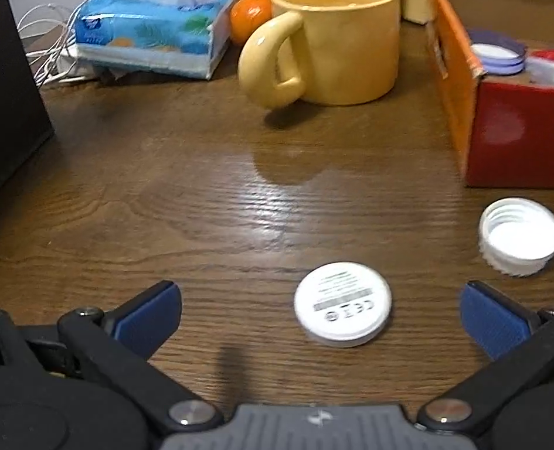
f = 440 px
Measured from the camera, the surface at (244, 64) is 26.3 centimeters away.
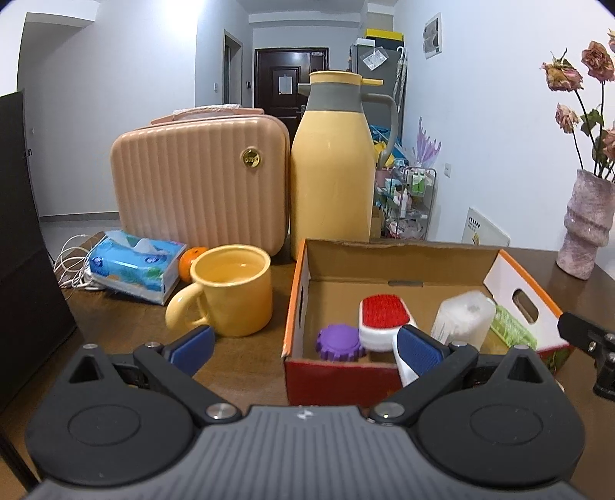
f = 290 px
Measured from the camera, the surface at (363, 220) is 46.1 centimeters away.
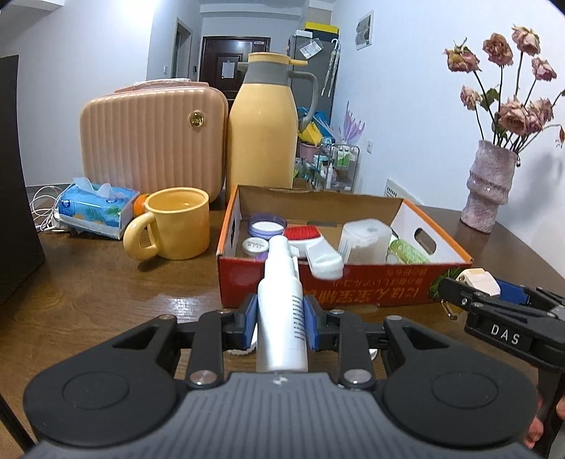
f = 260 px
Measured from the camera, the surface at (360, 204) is 48.1 centimeters away.
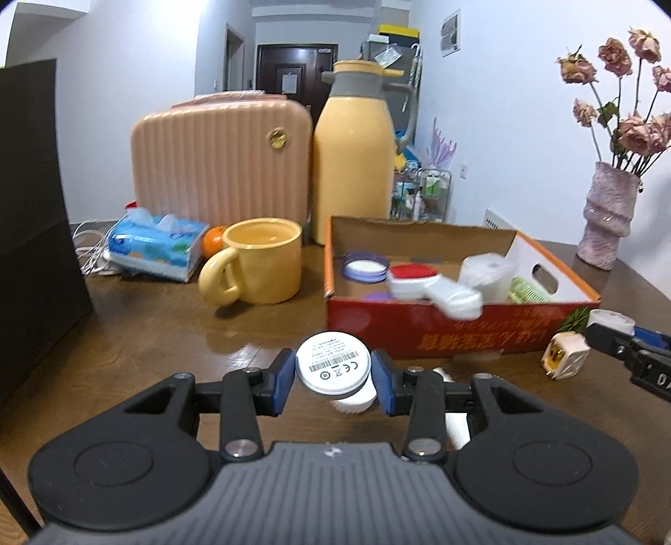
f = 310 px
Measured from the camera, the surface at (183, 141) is 41.1 centimeters away.
